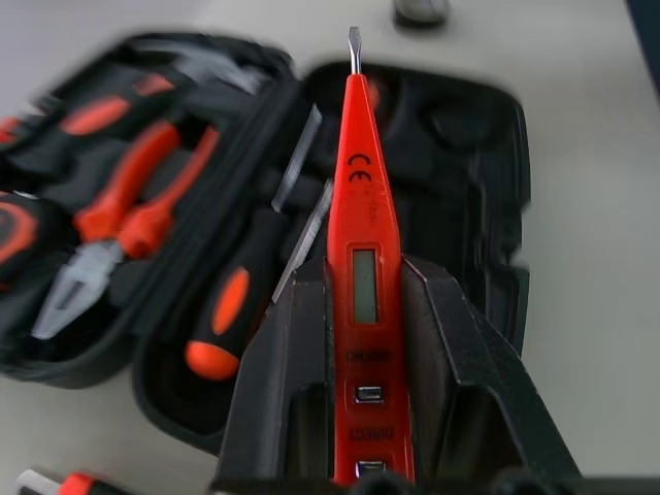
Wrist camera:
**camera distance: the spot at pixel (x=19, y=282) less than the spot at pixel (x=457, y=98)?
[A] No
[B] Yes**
[B]

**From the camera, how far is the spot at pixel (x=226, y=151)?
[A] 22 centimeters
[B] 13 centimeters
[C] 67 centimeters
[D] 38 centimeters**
[A]

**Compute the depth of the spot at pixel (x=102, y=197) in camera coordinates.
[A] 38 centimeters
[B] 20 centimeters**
[B]

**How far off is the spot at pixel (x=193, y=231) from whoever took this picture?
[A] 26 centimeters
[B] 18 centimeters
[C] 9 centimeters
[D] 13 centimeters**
[B]

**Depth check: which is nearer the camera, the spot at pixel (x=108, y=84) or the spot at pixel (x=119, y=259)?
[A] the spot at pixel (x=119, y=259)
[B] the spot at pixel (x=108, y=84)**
[A]

